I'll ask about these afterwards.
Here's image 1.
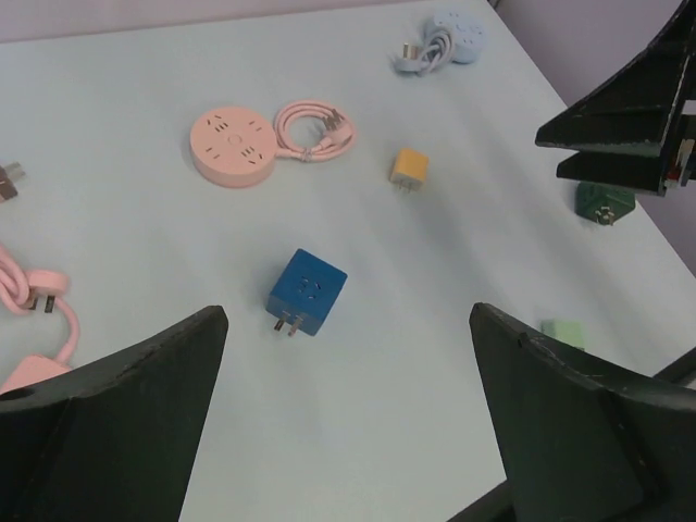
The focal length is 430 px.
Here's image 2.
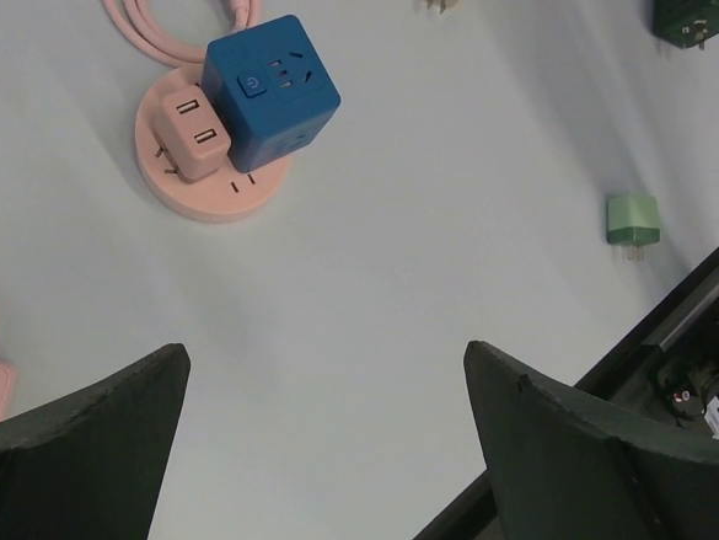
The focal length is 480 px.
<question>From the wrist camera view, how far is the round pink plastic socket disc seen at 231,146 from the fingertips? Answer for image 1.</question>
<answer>40.9 cm.</answer>
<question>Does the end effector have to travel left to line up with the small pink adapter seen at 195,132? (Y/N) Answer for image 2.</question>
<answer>Y.</answer>
